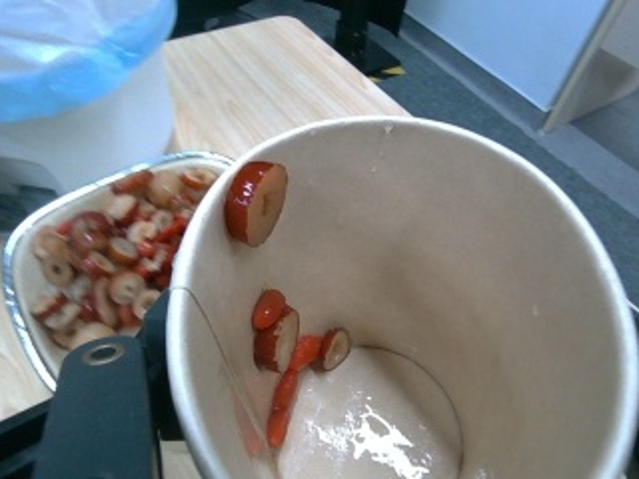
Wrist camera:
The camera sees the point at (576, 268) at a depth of 0.08 meters.
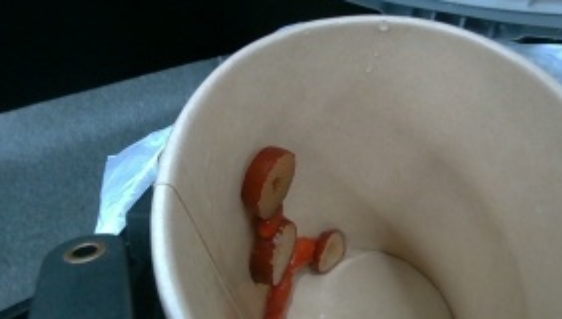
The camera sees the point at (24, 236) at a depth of 1.23 meters.
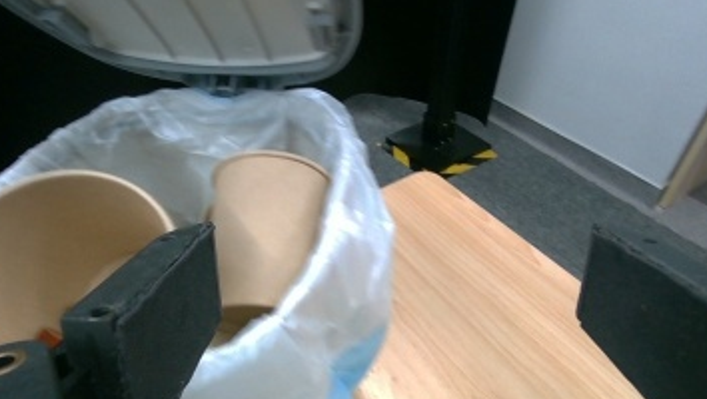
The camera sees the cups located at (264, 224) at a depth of 0.21 meters.
